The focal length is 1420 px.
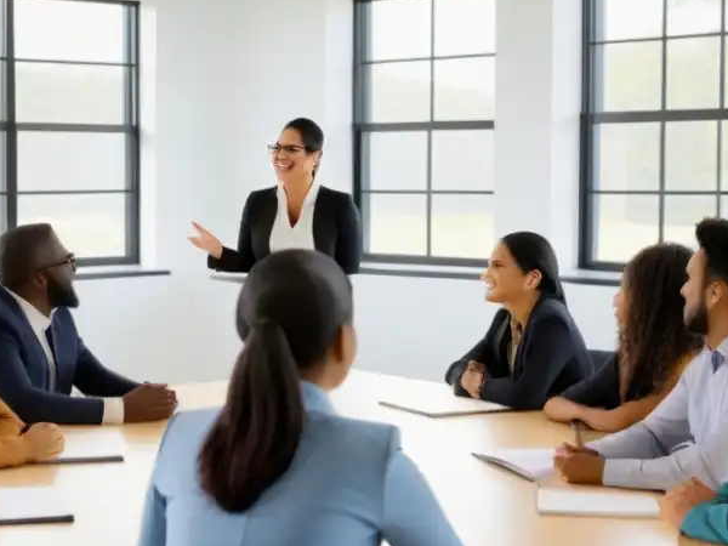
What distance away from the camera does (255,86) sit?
27.7 ft

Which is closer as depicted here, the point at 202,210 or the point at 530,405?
the point at 530,405

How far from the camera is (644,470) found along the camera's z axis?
116 inches

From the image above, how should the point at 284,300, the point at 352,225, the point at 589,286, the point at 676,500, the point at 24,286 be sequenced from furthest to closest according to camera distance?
the point at 589,286, the point at 352,225, the point at 24,286, the point at 676,500, the point at 284,300

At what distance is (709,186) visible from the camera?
6.96 metres

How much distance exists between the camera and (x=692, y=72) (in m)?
6.99

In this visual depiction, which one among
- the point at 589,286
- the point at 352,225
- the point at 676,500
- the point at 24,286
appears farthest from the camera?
the point at 589,286

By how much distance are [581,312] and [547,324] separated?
3184 mm

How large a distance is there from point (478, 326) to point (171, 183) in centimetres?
211

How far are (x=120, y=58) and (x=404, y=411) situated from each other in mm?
4957

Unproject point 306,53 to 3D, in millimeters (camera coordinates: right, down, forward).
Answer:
(-334, -1267, 8208)

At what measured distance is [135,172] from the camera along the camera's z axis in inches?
334

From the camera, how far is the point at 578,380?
162 inches

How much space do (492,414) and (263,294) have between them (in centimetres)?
208

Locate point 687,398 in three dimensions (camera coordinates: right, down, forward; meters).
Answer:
(0.75, 0.29, 3.31)

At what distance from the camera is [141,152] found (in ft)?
27.7

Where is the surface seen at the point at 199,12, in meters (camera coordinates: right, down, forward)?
(-0.98, -1.55, 8.42)

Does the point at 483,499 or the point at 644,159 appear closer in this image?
the point at 483,499

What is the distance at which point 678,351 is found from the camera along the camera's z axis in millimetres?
3555

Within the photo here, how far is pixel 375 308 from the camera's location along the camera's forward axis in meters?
8.04

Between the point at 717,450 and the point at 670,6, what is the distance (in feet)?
14.9

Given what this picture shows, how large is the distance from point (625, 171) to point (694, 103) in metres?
0.54

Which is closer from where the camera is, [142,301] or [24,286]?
[24,286]
